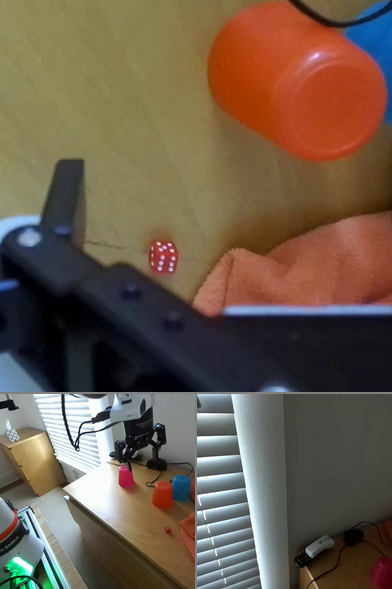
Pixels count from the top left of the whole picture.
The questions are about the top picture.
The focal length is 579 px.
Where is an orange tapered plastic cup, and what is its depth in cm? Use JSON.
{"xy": [298, 83], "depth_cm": 26.5}
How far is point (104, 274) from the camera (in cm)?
9.6
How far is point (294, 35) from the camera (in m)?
0.28
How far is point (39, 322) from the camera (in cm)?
11.6
